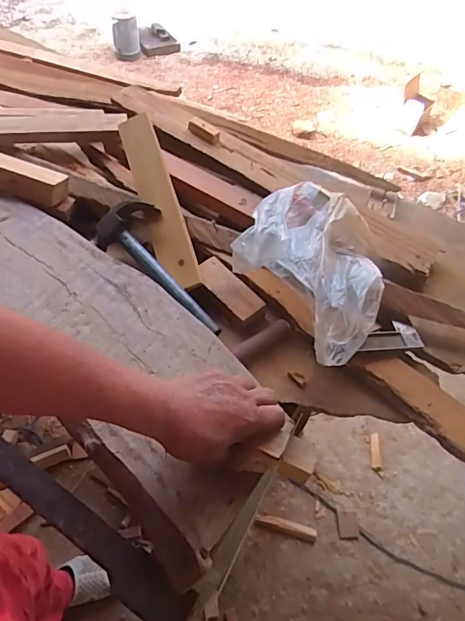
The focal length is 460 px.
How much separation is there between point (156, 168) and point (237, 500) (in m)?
0.48

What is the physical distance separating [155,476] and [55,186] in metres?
0.42

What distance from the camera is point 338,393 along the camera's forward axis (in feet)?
1.86

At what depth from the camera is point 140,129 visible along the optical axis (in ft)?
2.22

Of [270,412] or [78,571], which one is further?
[78,571]

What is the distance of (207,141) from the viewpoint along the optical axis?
0.75 metres

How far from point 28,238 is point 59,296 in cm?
11.6

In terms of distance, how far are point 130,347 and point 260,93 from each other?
244.5 cm

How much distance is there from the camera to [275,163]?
76.0 centimetres

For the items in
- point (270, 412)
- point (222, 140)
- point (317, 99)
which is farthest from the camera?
point (317, 99)

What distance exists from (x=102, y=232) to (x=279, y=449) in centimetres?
39.6

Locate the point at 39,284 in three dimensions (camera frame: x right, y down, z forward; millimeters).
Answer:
(-234, -32, 551)

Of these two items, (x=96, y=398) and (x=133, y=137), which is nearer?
(x=96, y=398)

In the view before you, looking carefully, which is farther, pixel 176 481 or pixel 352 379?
pixel 352 379

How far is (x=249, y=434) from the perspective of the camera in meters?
0.41

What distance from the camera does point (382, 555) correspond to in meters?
1.11

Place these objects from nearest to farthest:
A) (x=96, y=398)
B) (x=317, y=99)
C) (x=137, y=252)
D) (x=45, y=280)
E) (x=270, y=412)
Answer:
(x=96, y=398) → (x=270, y=412) → (x=45, y=280) → (x=137, y=252) → (x=317, y=99)

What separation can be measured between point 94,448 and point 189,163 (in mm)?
477

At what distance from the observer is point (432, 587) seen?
1.08 m

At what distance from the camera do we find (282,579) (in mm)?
1071

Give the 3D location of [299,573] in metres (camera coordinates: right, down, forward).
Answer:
(0.152, 0.599, 1.080)

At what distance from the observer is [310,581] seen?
107.3 centimetres

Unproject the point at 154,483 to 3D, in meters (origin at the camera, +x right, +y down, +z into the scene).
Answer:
(-0.072, 0.157, 0.425)
